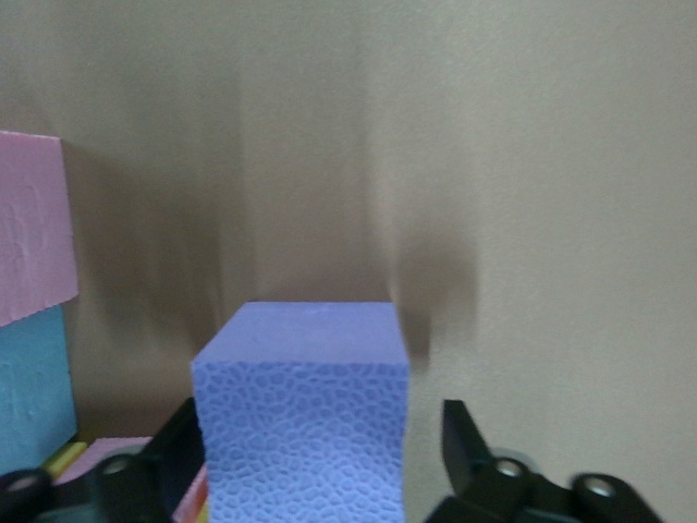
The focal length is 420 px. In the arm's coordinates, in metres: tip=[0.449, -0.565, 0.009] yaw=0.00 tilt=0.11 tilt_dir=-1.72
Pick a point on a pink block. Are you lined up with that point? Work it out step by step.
Pink block: pixel (37, 256)
Where the gripper would land: (325, 425)
Offset right in the image ≈ -0.102 m
Offset up in the image ≈ 0.069 m
Image right, in the arm's axes = (cos(yaw), sin(yaw)) = (cos(0.00), sin(0.00)) = (1.000, 0.000)
Image up, in the arm's axes = (-sin(yaw), cos(yaw)) = (0.000, 1.000)
Move = offset right × image right + offset up × image up = -0.102 × (1.000, 0.000) + 0.069 × (0.000, 1.000) = (-0.102, 0.069) m
Goal = tip + move = (0.449, -0.565) + (-0.102, 0.069) = (0.347, -0.496) m
Distance to move = √((-0.102)² + 0.069²) = 0.123 m
Lined up (within 0.02 m)? 0.123 ≥ 0.02, so no
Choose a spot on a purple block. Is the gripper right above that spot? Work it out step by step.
Purple block: pixel (301, 384)
Where the gripper would land: (325, 425)
Offset right in the image ≈ -0.003 m
Offset up in the image ≈ 0.038 m
Image right, in the arm's axes = (cos(yaw), sin(yaw)) = (cos(0.00), sin(0.00)) = (1.000, 0.000)
Image up, in the arm's axes = (-sin(yaw), cos(yaw)) = (0.000, 1.000)
Move = offset right × image right + offset up × image up = -0.003 × (1.000, 0.000) + 0.038 × (0.000, 1.000) = (-0.003, 0.038) m
Goal = tip + move = (0.449, -0.565) + (-0.003, 0.038) = (0.446, -0.527) m
Distance to move = √((-0.003)² + 0.038²) = 0.038 m
Lined up (within 0.02 m)? 0.038 ≥ 0.02, so no
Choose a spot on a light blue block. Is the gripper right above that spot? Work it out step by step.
Light blue block: pixel (37, 411)
Where the gripper would land: (325, 425)
Offset right in the image ≈ -0.113 m
Offset up in the image ≈ 0.007 m
Image right, in the arm's axes = (cos(yaw), sin(yaw)) = (cos(0.00), sin(0.00)) = (1.000, 0.000)
Image up, in the arm's axes = (-sin(yaw), cos(yaw)) = (0.000, 1.000)
Move = offset right × image right + offset up × image up = -0.113 × (1.000, 0.000) + 0.007 × (0.000, 1.000) = (-0.113, 0.007) m
Goal = tip + move = (0.449, -0.565) + (-0.113, 0.007) = (0.336, -0.558) m
Distance to move = √((-0.113)² + 0.007²) = 0.113 m
Lined up (within 0.02 m)? 0.113 ≥ 0.02, so no
